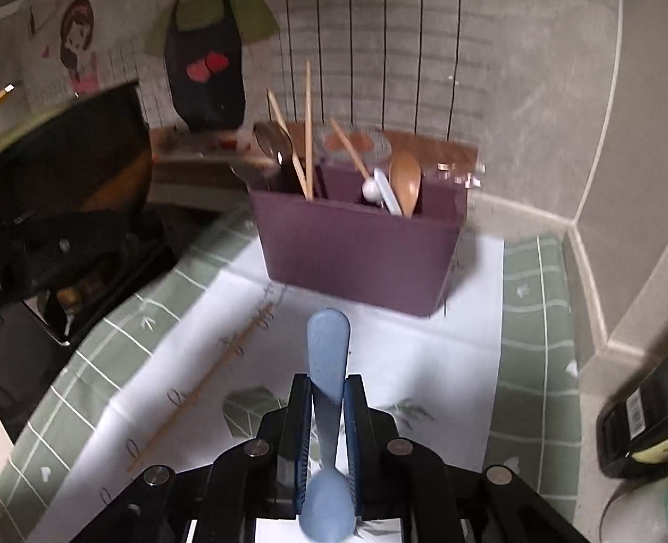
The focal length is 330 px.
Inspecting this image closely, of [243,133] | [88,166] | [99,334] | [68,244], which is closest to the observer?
[68,244]

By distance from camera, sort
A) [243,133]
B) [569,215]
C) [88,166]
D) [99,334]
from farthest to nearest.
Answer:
[243,133]
[569,215]
[99,334]
[88,166]

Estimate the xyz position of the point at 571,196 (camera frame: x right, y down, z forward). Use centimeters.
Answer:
(29.2, -9.9, 31.9)

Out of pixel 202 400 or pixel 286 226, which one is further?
pixel 286 226

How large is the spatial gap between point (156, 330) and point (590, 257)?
457mm

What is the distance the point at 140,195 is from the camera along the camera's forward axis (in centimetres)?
29.8

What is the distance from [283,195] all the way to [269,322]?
4.63 inches

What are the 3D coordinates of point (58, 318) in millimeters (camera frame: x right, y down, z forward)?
(-309, 45, 267)

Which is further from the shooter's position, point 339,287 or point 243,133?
point 243,133

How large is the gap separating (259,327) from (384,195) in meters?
0.163

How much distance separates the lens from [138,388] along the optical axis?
0.777 feet

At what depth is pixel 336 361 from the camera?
106 millimetres

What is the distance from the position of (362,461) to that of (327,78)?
408 millimetres

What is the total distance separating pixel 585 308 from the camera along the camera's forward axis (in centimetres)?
23.9

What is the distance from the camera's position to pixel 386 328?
0.954 feet

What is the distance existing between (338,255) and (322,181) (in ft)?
0.305

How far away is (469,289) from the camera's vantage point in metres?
0.327

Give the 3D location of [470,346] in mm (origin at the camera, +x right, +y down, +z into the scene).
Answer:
(124, 66, 272)

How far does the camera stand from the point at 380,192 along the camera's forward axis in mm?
282

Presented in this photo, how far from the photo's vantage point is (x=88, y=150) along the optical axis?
0.669 feet

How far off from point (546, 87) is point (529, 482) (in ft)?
1.235

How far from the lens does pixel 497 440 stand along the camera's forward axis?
203mm

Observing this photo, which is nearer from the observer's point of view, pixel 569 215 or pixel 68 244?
pixel 68 244
